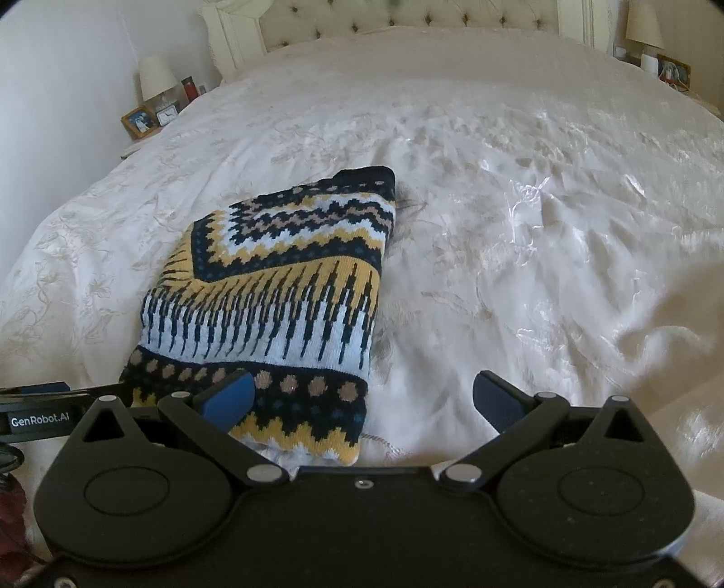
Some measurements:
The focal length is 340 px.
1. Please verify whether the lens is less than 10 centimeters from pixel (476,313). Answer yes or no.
No
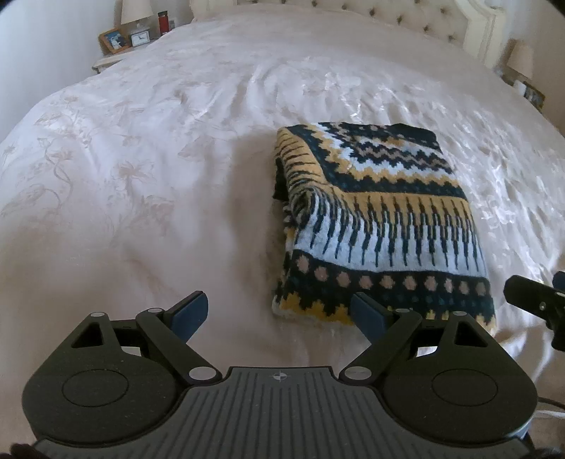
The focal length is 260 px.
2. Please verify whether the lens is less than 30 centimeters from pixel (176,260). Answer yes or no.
Yes
